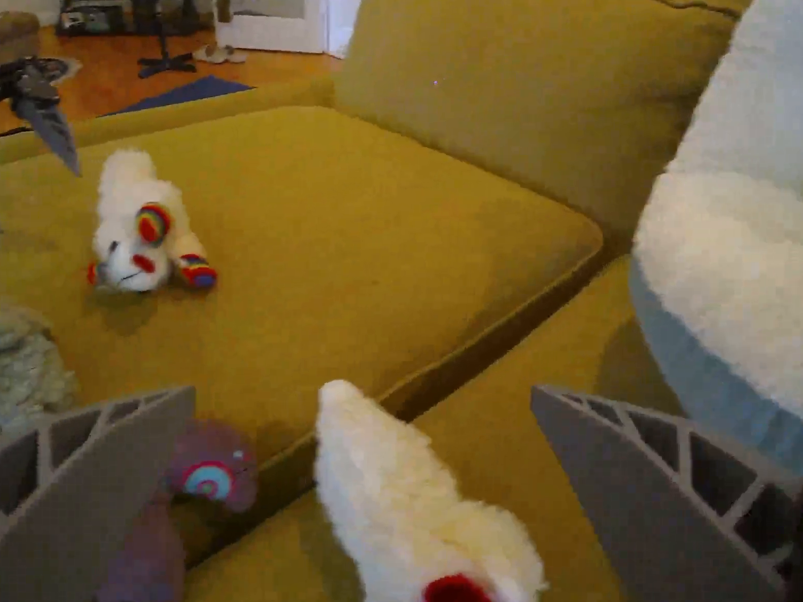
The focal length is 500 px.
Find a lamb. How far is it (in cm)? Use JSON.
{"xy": [413, 508], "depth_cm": 21.2}
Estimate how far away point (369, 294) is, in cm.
40.7
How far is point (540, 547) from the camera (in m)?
0.25
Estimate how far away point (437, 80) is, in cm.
71.5
